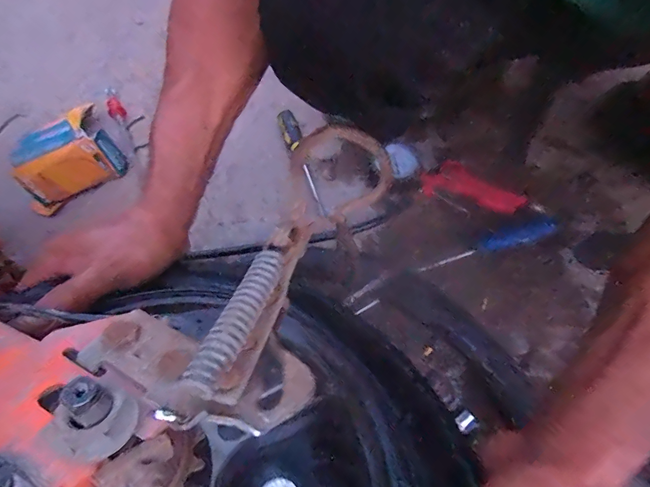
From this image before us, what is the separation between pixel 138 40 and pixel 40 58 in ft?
0.767

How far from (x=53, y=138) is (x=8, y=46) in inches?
19.11

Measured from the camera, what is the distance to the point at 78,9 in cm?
86.2

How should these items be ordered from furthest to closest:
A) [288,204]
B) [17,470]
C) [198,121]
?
[288,204] → [198,121] → [17,470]

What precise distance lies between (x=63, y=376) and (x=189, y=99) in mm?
228

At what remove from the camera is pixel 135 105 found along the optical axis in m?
0.632

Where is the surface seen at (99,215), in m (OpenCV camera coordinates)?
(-0.346, -0.043, 0.579)

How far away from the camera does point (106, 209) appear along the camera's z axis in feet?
1.916

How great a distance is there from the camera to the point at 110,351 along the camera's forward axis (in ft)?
0.542

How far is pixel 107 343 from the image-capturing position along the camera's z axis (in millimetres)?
168

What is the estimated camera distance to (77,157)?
51.6 cm

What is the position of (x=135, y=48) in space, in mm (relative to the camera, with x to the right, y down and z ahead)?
(-366, -375, 729)

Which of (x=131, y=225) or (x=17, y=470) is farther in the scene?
(x=131, y=225)

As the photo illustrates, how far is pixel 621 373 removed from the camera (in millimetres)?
222

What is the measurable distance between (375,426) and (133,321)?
0.157 m

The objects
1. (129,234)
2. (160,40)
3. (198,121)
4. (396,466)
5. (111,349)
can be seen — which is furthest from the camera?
(160,40)

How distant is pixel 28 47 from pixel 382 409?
1020 millimetres

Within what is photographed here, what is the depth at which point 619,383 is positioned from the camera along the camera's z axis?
0.219 metres

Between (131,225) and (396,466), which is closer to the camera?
(396,466)

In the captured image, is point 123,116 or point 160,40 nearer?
point 123,116

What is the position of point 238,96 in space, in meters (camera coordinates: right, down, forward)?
(-0.075, -0.127, 0.328)

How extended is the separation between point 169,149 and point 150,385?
0.670 ft

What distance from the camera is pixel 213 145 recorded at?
0.321 metres
